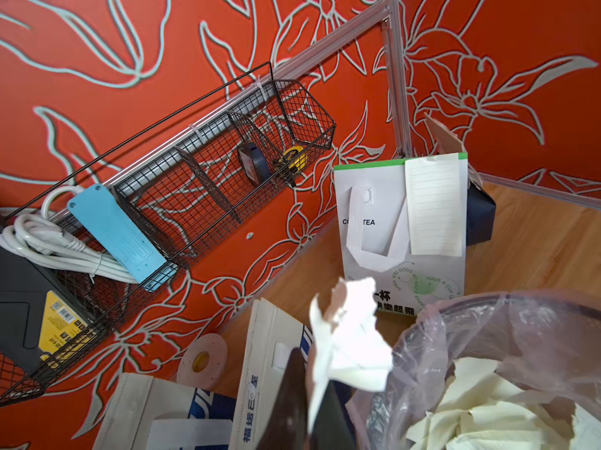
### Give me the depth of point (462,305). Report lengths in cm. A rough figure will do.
22 centimeters

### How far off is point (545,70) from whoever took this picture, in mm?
480 millimeters

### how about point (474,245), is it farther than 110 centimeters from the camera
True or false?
false

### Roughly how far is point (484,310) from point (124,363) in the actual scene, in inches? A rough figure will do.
26 inches

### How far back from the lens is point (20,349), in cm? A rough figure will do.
33 centimeters

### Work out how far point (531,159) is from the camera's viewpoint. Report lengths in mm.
599 millimeters

